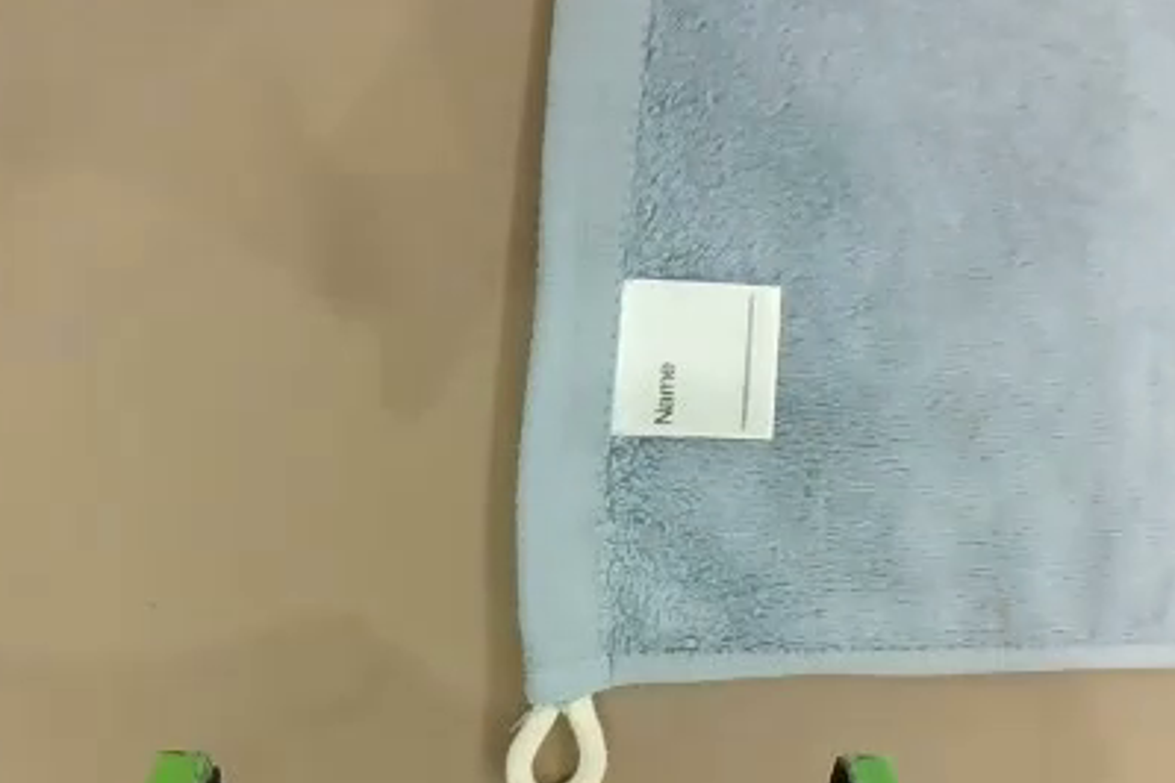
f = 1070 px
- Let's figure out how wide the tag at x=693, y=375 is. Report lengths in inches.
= 1.3
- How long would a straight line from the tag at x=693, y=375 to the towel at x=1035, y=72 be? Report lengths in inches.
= 4.1
